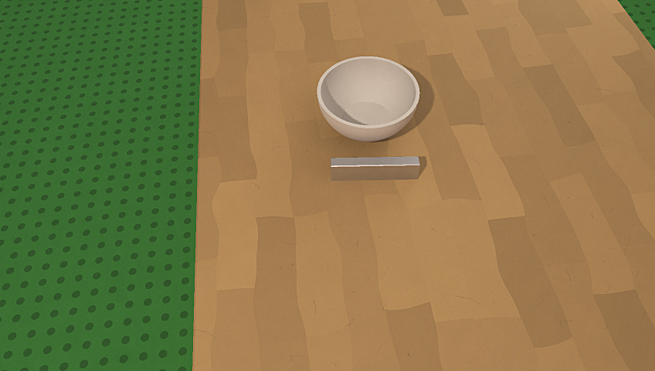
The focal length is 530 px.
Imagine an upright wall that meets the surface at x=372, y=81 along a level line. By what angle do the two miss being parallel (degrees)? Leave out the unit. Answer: 30
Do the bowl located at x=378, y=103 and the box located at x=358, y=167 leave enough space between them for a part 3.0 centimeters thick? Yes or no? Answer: no
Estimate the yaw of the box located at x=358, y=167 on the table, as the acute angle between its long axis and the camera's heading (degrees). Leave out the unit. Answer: 89
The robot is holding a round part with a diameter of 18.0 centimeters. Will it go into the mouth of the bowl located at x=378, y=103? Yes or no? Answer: no
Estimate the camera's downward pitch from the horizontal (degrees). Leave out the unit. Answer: 54
